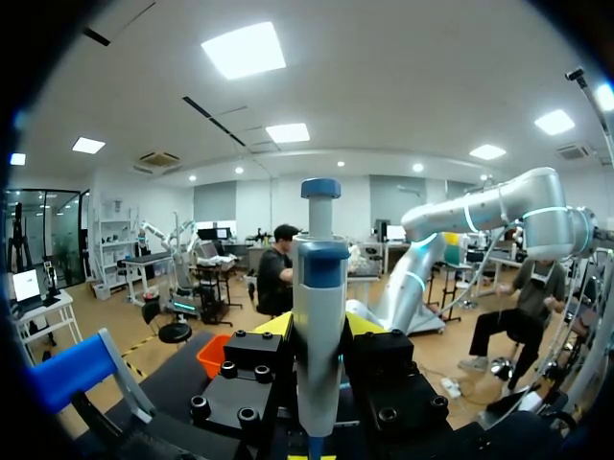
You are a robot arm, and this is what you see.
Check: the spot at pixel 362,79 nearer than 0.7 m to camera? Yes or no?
No
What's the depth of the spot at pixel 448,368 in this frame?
1.21 m
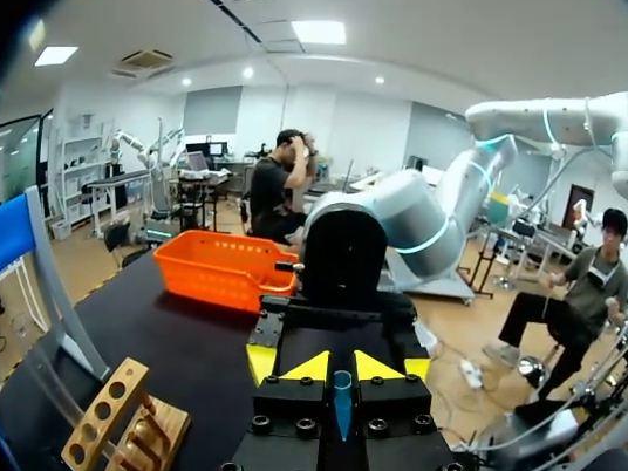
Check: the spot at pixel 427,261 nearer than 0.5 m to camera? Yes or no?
Yes
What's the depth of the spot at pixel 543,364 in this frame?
1.01 m
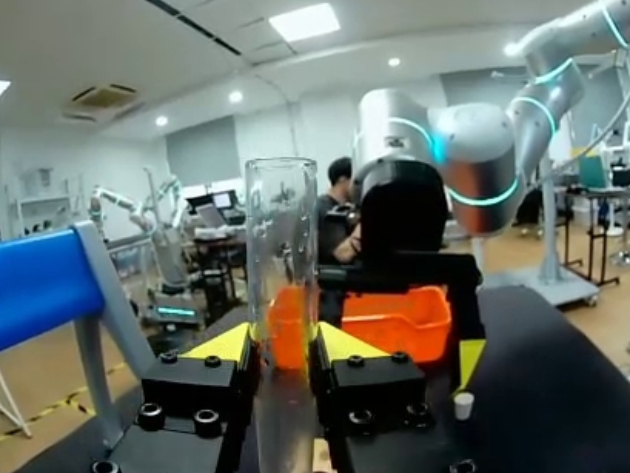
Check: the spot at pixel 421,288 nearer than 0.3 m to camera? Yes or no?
No
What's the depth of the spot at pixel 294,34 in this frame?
2.86 m
